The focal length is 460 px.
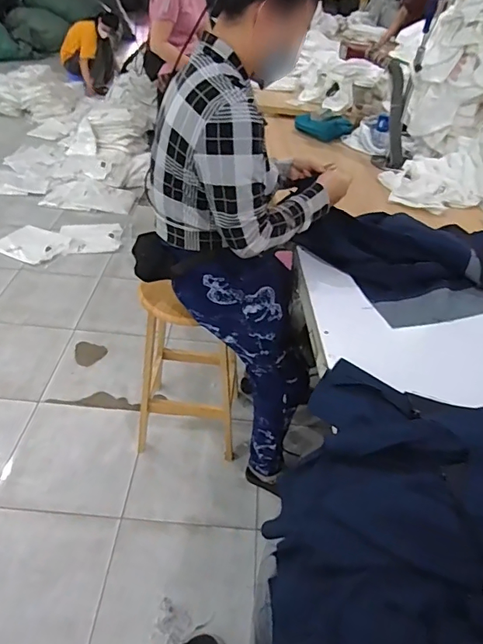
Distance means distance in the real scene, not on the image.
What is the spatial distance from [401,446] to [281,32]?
0.748 meters

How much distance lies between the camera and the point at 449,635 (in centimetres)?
46.3

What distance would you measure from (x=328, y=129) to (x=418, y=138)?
318mm

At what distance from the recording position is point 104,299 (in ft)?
6.547

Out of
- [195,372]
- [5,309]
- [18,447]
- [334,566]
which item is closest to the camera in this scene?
[334,566]

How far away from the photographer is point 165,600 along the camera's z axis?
3.729ft

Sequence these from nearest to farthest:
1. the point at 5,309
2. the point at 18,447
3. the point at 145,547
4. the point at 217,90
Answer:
the point at 217,90
the point at 145,547
the point at 18,447
the point at 5,309

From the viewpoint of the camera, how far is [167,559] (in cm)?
121.6

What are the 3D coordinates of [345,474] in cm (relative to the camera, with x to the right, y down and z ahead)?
(14.1, 20.7, 62.4)

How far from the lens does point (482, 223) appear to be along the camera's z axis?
1.250 meters

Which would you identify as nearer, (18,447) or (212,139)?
(212,139)

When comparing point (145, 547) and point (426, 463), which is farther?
point (145, 547)

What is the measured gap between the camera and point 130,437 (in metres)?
1.469

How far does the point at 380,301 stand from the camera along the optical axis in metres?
0.980

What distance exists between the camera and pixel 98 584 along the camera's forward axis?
114.9 centimetres

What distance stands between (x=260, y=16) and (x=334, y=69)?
3.727ft

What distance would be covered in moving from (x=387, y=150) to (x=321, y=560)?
53.80 inches

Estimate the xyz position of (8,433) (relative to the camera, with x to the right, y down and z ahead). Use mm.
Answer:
(-761, 365, 1505)

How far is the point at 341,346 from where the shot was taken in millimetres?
879

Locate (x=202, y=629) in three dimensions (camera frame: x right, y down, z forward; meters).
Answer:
(-0.093, 0.732, 1.093)

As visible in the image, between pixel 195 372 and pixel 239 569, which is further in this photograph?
pixel 195 372

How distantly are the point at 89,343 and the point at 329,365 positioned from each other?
45.76 inches

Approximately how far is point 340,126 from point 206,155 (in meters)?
1.081
